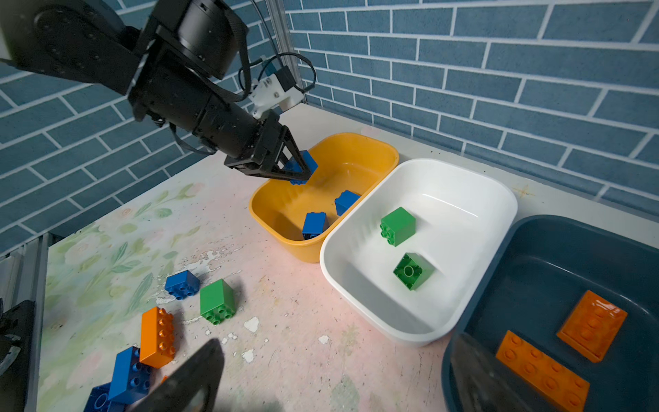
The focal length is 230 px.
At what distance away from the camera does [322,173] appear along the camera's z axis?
18.22 inches

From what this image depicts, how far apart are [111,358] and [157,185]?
44.9 centimetres

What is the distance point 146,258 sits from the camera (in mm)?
423

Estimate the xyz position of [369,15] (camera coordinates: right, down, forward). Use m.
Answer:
(0.069, -0.380, 0.473)

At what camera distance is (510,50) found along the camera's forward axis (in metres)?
0.346

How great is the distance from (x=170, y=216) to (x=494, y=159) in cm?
66.6

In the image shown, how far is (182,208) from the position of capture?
0.503 meters

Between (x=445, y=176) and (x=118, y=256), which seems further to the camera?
(x=118, y=256)

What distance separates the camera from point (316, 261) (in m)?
0.356

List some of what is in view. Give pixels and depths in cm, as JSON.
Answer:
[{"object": "dark teal container", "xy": [534, 242], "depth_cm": 28.1}]

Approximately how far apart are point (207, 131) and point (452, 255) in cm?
33.5

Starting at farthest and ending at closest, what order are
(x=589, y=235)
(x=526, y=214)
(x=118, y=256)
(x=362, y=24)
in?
(x=362, y=24)
(x=118, y=256)
(x=526, y=214)
(x=589, y=235)

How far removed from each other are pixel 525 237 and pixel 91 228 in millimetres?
805

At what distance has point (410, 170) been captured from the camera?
372 mm

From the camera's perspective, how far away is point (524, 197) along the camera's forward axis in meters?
0.367

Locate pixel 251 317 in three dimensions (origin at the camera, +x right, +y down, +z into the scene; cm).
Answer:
(-11.5, 13.3, 31.8)

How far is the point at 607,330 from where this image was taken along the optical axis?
0.748 feet
